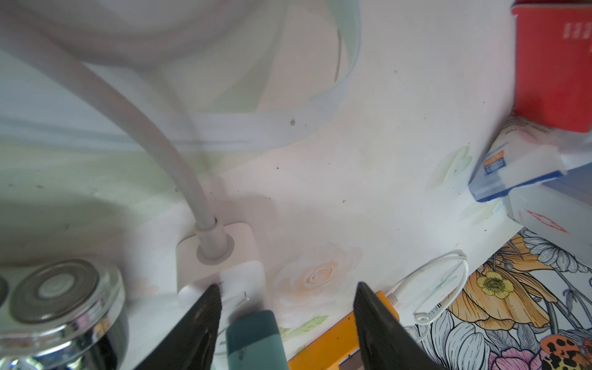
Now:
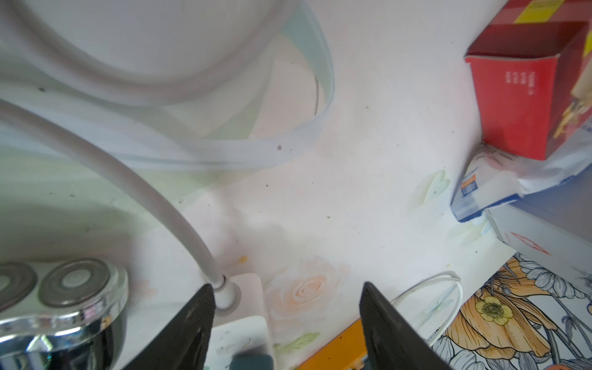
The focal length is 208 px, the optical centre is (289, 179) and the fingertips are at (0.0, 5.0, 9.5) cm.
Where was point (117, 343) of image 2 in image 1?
[120, 346]
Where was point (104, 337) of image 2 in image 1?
[103, 346]
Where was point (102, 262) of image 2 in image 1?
[88, 263]
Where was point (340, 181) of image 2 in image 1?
[358, 161]
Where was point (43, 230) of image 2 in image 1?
[9, 228]
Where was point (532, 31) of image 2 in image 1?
out of view
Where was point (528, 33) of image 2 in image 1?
out of view
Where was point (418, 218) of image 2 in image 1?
[435, 198]
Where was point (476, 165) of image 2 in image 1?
[506, 140]
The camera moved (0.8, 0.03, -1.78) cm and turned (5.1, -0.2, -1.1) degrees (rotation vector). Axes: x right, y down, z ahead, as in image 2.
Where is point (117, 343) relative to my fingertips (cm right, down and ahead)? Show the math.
Same point in image 1: (120, 346)
Lens distortion: small
With the camera's turn undone = (120, 346) rotated by (-5.1, 0.2, 1.1) degrees = (104, 375)
Shift in y = 375 - 343 = 32 px
Pixels from centre = 375 - 179 = 196 px
Depth = (focal length * move down - pixels from centre * move ahead) / shift = (208 * 0.03 - 196 * (-1.78)) / 32 = (6.24 - (-348.88)) / 32 = 355.12 / 32 = 11.1 cm
Right of the camera ≈ -9.2 cm
Down from the camera ≈ 8.2 cm
From the fingertips = (right, down, depth) - fingertips = (-9.2, 8.2, 11.1) - (0.0, 5.0, 9.5) = (-9.2, 3.2, 1.6) cm
If I closed now, would that point be between the fingertips? no
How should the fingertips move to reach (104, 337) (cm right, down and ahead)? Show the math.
Same point in image 1: (103, 346)
Lens distortion: small
With the camera's turn undone = (103, 346) rotated by (-5.1, 0.2, 1.1) degrees = (86, 374)
Shift in y = 374 - 337 = 37 px
Pixels from centre = 374 - 179 = 195 px
Depth = (focal length * move down - pixels from centre * move ahead) / shift = (208 * 0.03 - 195 * (-1.78)) / 37 = (6.24 - (-347.1)) / 37 = 353.34 / 37 = 9.5 cm
Right of the camera ≈ -8.5 cm
Down from the camera ≈ 6.9 cm
From the fingertips = (right, down, depth) - fingertips = (-8.5, 6.9, 9.5) - (0.0, 5.0, 9.5) = (-8.5, 1.9, 0.0) cm
If I closed now, would that point be between the fingertips? no
